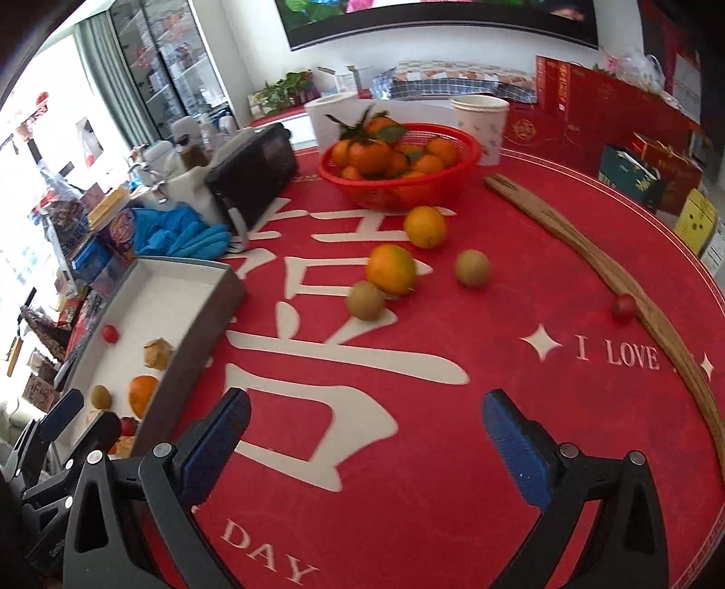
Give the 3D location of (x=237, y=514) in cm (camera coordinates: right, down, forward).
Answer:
(-7.9, 12.7, 12.5)

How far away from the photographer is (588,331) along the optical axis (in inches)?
5.80

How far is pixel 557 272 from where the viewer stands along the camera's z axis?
0.181 meters

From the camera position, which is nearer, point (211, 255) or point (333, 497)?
point (333, 497)

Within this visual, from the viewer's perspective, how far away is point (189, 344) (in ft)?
0.572

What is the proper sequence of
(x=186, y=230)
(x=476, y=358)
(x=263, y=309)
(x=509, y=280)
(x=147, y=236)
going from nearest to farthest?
(x=476, y=358) < (x=509, y=280) < (x=263, y=309) < (x=186, y=230) < (x=147, y=236)

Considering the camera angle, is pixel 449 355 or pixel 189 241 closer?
pixel 449 355

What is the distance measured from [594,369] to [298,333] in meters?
0.207

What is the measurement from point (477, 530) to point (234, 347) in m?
0.207

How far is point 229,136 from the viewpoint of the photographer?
275mm

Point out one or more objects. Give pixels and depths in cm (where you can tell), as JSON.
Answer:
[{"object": "red tomato", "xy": [624, 306]}, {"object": "red basket", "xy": [399, 185], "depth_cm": 20.2}, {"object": "long wooden stick", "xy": [589, 253], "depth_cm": 17.4}]

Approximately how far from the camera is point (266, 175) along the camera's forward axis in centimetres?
30.3

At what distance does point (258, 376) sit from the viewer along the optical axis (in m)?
0.183

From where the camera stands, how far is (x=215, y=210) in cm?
27.7

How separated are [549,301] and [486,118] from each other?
21.8cm

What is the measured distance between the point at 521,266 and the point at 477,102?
231mm

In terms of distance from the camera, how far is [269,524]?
12.0cm

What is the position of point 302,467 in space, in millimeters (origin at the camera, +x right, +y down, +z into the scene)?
(-36, 91, 141)
